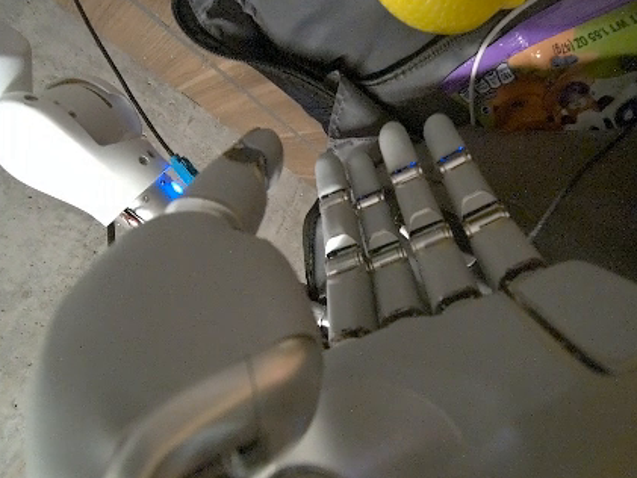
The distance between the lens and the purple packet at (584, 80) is 20.8 centimetres.
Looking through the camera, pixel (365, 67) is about 29.7 centimetres away.
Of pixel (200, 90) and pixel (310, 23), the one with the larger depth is pixel (200, 90).
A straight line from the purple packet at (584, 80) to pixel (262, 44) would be 23.8 centimetres long.
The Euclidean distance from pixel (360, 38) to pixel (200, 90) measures 52.4 centimetres.
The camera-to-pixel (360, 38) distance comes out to 27.3 centimetres.
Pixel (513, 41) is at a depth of 21.5 centimetres.
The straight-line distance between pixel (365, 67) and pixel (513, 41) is 12.3 centimetres.
